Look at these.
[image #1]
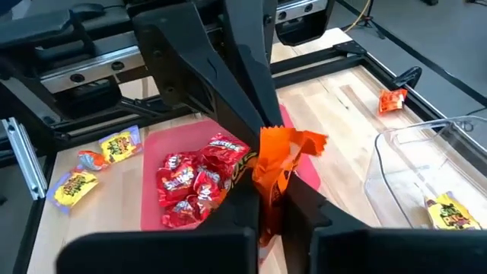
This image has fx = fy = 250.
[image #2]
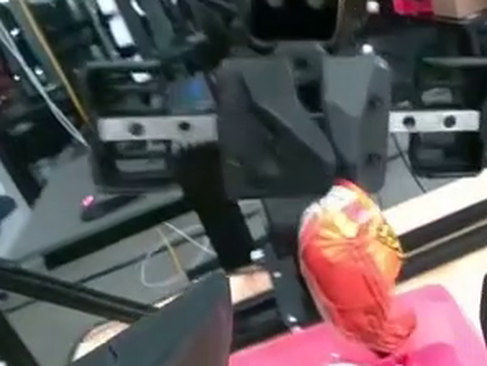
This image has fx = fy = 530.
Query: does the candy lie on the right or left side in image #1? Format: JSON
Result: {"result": "left"}
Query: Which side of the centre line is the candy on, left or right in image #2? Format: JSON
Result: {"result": "right"}
